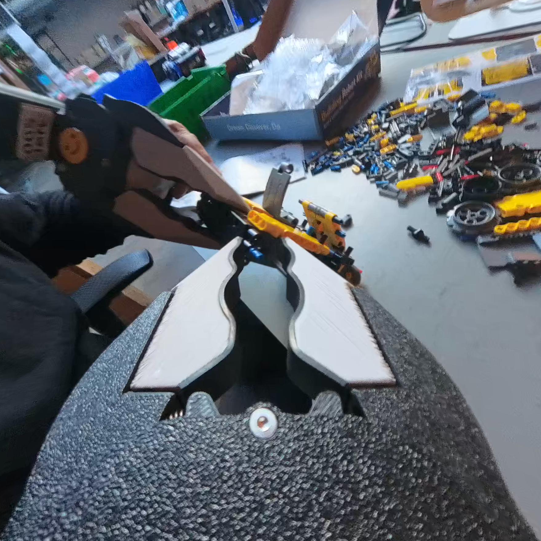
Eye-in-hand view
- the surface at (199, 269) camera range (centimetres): 10.6
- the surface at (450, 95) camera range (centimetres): 35.6
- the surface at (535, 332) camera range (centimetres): 18.2
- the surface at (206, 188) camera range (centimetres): 17.6
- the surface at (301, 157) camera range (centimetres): 42.7
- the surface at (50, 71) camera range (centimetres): 316.0
